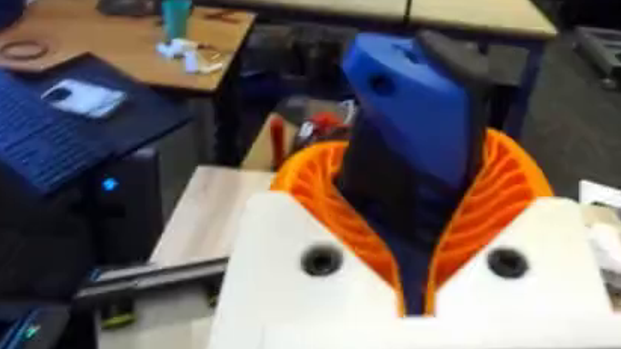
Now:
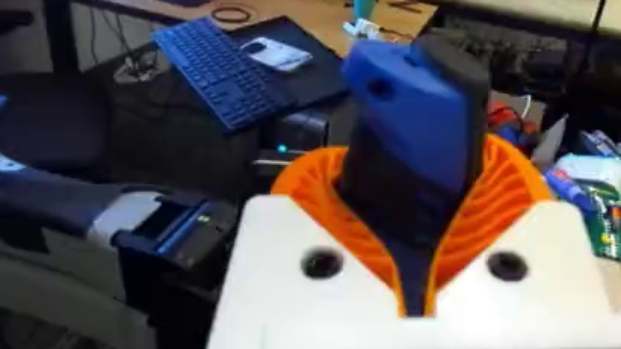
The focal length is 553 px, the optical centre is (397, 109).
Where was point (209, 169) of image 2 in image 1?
[25, 214]
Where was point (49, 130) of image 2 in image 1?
out of view
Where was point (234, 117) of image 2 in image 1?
[48, 177]
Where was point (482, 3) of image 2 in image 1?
[299, 5]
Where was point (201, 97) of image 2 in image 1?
[4, 161]
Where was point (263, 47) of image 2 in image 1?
[69, 92]
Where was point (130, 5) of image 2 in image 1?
out of view
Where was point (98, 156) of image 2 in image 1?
out of view
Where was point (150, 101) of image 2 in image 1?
out of view
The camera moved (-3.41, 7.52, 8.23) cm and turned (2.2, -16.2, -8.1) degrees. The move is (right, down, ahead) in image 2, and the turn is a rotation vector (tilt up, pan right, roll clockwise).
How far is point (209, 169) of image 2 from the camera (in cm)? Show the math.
Same point in image 1: (25, 214)
Lens distortion: small
Without the rotation = (25, 214) rotated by (-2.2, 16.2, 8.1) degrees = (208, 184)
Shift in y = 184 - 169 = 15 px
Pixels from centre = 184 - 109 = 75 px
Depth = (focal length · move down - pixels from centre · move ahead) / shift = (553 · 7.52 - 75 · 8.23) / 15 = (4158.56 - 617.25) / 15 = 3541.31 / 15 = 236.1 cm
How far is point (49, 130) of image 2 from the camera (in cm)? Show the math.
Same point in image 1: out of view, so can't triangulate
Depth by eye ≈ 155.1 cm
